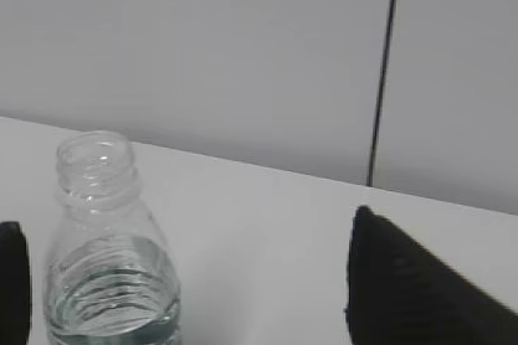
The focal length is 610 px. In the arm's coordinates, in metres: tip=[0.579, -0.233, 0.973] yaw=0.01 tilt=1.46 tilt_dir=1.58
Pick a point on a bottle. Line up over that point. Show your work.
Bottle: at (114, 308)
Where the gripper would land: below the picture
Gap right in the picture ≈ -0.028 m
Gap up in the picture ≈ 0.090 m
Picture right, in the arm's axes = (cos(yaw), sin(yaw)) = (cos(0.01), sin(0.01)) = (1.000, 0.010)
Picture up, in the arm's axes = (-sin(yaw), cos(yaw)) = (-0.010, 1.000)
Move = gap right · picture right + gap up · picture up = -0.028 · (1.000, 0.010) + 0.090 · (-0.010, 1.000) = (-0.029, 0.090) m
Goal = tip + move = (0.579, -0.233) + (-0.029, 0.090) = (0.550, -0.143) m
Length of the move = √((-0.029)² + 0.090²) = 0.095 m
Lined up to begin with (within 0.02 m)? 0.095 ≥ 0.02, so no
